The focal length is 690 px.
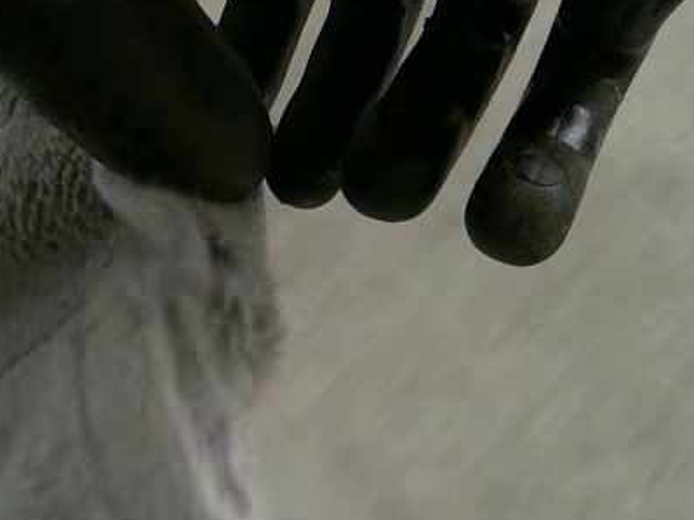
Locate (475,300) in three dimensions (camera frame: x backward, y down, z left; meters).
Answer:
(-0.688, 0.040, -0.126)

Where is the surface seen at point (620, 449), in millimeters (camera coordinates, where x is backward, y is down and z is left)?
(-654, 177, -254)

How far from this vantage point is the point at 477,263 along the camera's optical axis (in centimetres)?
69.1

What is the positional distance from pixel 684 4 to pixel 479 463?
0.487 meters

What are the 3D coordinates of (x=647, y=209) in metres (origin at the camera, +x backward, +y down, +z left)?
(-0.669, -0.048, -0.285)

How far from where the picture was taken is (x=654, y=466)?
0.647 meters

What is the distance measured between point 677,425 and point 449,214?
28.7cm

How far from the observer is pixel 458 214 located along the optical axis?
2.290 feet

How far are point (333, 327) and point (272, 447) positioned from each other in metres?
0.140

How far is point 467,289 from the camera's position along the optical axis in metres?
0.690

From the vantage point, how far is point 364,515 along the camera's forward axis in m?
0.688

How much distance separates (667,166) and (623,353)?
0.183 metres

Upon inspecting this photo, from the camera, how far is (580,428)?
66.2cm

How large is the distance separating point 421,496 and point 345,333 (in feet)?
0.582

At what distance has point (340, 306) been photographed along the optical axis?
0.710 m

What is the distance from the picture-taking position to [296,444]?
2.314 feet

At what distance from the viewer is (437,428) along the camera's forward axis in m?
0.684

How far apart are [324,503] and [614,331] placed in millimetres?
331
